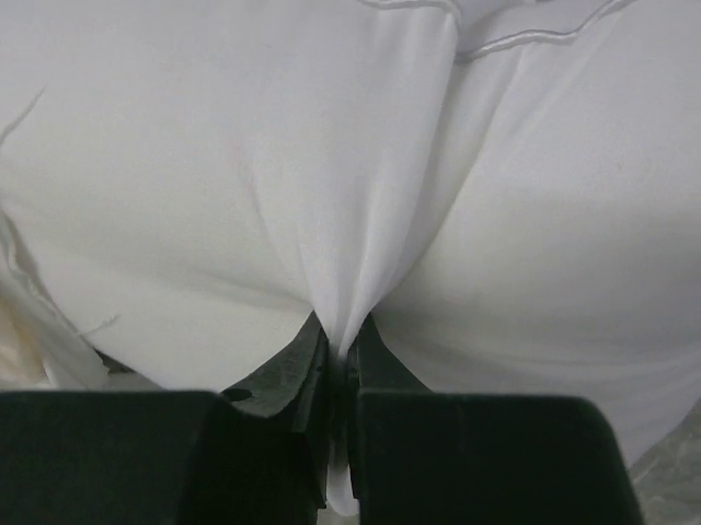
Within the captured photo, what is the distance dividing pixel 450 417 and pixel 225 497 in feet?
0.070

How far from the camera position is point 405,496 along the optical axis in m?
0.029

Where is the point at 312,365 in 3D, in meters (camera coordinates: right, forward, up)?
(-0.010, 0.090, -0.022)

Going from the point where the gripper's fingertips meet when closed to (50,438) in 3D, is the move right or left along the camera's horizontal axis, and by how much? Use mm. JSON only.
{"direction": "left", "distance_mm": 18}

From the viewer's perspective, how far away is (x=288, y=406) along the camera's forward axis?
0.215 feet

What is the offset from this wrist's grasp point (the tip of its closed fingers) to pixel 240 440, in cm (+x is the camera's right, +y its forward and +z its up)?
(-0.6, -10.8, 0.1)

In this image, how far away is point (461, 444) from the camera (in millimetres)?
31

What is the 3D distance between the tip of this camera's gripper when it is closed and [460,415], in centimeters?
11.8

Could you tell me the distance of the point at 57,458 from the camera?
0.100 ft

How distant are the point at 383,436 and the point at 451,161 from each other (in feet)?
0.316

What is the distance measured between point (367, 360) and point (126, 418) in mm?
64

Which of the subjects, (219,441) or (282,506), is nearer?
(219,441)

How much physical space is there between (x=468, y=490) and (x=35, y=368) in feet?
0.888

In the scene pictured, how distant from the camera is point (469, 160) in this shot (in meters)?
0.116

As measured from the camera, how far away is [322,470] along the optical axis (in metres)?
0.085

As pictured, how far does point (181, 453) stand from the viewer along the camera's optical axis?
31mm

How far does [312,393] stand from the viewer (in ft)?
0.249

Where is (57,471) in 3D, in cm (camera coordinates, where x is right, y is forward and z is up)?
(-2.1, 3.0, -1.5)

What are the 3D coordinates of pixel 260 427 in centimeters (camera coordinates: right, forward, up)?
(-1.0, 4.5, -1.8)

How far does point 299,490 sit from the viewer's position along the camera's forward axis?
2.62 inches

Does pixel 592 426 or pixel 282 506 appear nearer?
pixel 592 426

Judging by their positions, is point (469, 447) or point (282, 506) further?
point (282, 506)

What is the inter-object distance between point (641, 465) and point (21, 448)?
39.5 cm
